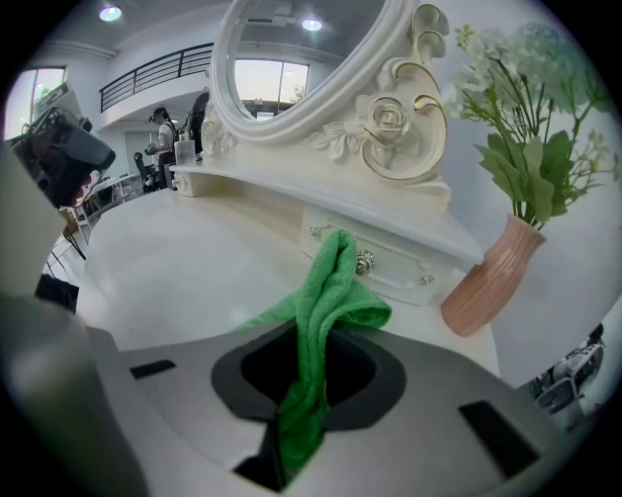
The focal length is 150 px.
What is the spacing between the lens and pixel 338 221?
0.142 metres

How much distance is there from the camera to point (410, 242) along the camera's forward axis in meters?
0.110

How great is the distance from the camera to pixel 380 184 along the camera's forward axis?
0.202 metres

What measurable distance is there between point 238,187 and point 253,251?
0.289 m

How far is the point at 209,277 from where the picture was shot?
0.150 metres

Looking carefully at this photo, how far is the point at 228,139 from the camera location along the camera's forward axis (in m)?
0.330

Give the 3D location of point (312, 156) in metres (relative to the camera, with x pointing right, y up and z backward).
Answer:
(0.003, 0.165, -0.241)

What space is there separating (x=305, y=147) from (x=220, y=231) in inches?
8.34

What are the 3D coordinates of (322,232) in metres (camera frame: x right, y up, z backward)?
(0.013, 0.017, -0.161)

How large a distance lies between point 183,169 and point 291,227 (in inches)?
13.24

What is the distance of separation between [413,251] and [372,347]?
0.090 m

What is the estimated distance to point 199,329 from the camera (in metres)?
0.102

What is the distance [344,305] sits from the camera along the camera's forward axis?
9.3 centimetres

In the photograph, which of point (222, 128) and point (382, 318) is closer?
point (382, 318)

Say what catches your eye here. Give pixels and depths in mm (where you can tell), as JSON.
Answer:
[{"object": "pink vase", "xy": [488, 282]}, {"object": "green cloth", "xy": [328, 293], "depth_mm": 95}, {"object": "small drawer knob", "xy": [366, 263], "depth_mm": 135}]

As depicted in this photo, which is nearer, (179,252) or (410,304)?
(410,304)

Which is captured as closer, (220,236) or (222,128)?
(220,236)

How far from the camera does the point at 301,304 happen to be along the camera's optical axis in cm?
9.2
